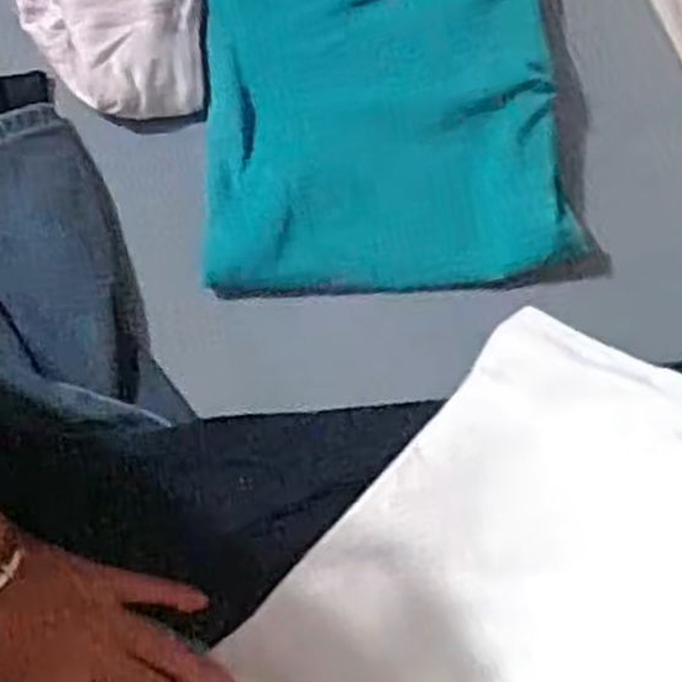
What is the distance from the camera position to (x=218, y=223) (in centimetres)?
58.0

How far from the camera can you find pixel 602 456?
1.755 ft

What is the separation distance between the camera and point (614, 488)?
1.741 feet

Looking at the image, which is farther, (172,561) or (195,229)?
(195,229)

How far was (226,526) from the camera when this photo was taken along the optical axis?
20.45 inches

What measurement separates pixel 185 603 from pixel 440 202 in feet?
0.908

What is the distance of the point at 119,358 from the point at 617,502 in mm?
264

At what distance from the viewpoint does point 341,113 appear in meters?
0.605

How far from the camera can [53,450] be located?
506mm

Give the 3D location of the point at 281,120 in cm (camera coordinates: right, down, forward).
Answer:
(-3.7, -13.8, 59.7)

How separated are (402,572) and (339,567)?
0.032m

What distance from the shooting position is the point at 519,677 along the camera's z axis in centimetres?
50.8

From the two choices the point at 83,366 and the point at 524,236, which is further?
the point at 524,236

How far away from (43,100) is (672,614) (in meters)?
0.433

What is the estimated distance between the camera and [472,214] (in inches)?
23.78

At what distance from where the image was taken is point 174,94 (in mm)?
585

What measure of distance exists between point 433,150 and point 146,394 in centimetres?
23.2

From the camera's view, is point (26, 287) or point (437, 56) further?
point (437, 56)

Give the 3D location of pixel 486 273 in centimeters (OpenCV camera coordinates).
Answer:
(8.4, -4.2, 60.6)

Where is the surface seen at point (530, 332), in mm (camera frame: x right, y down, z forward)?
(101, -7, 568)

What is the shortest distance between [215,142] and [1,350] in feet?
0.613
